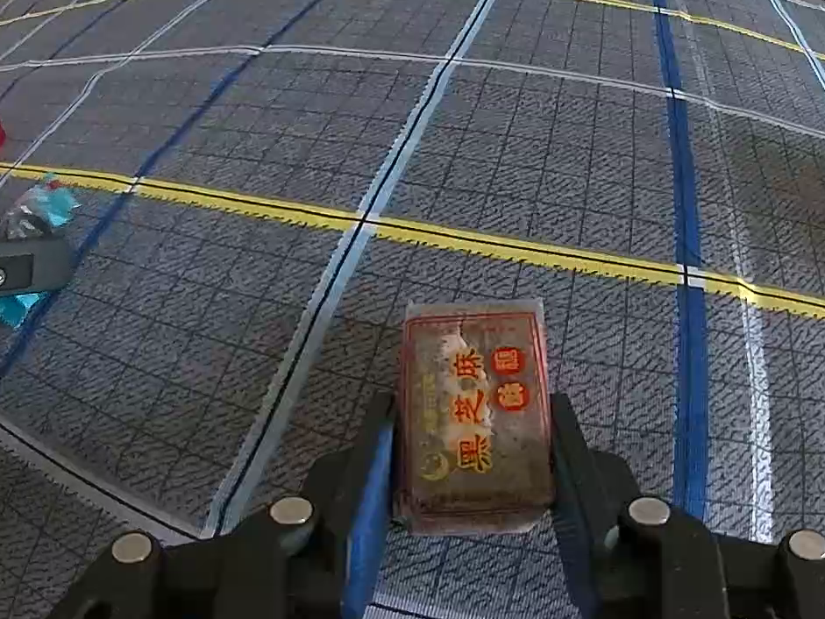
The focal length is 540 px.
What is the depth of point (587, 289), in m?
0.153
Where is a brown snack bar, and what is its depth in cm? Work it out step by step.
Position in the image: (474, 394)
Endpoints: (402, 419), (549, 414)
Span in the image = √((549 − 402)² + (419 − 414)²) = 147 px
True span ≈ 2.9 cm
Distance from the camera = focal length × true span / span in the image = 540 × 2.9 / 147 = 10.7 cm
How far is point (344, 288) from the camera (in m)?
0.154
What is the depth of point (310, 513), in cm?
7.3
